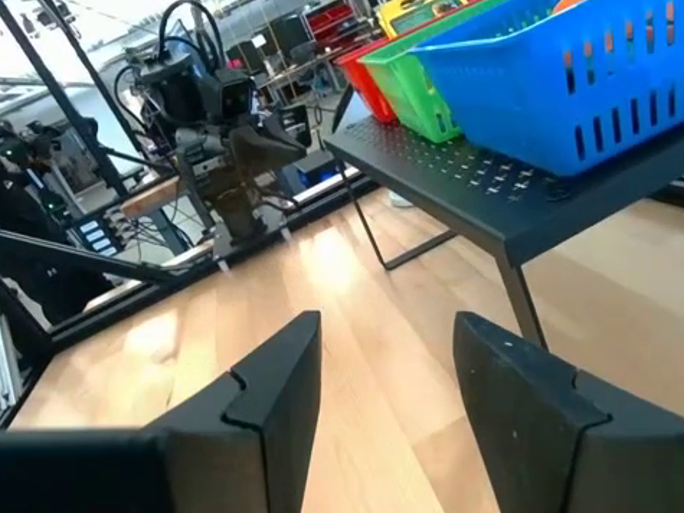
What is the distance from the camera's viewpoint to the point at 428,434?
0.298 m

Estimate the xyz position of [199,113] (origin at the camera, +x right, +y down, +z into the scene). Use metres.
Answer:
(-0.171, -0.173, 0.564)

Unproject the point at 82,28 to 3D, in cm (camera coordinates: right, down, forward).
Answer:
(-140.1, -123.5, 252.3)

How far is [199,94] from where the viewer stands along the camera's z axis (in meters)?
0.555

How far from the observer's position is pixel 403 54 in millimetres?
238

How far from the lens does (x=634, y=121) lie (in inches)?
6.38

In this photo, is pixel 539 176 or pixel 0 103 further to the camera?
pixel 0 103

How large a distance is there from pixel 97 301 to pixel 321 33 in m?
4.140

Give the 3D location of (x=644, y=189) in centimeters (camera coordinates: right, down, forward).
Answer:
(10.6, -2.3, 16.1)

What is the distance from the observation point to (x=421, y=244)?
1.694 feet

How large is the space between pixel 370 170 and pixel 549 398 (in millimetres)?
255

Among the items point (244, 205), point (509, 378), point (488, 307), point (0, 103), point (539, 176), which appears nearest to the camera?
point (509, 378)

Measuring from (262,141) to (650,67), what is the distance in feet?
1.372

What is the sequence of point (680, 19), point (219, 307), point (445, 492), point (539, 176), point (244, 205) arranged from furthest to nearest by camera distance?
point (244, 205), point (219, 307), point (445, 492), point (539, 176), point (680, 19)

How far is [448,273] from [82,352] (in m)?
0.545

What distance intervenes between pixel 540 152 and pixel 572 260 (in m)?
0.248

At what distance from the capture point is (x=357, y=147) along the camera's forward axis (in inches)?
14.23

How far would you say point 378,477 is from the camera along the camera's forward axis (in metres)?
0.286

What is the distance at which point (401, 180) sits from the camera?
0.254 metres

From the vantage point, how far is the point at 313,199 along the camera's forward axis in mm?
779

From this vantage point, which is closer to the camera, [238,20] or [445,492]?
[445,492]

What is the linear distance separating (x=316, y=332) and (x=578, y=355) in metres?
0.266

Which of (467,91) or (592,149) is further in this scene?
(467,91)
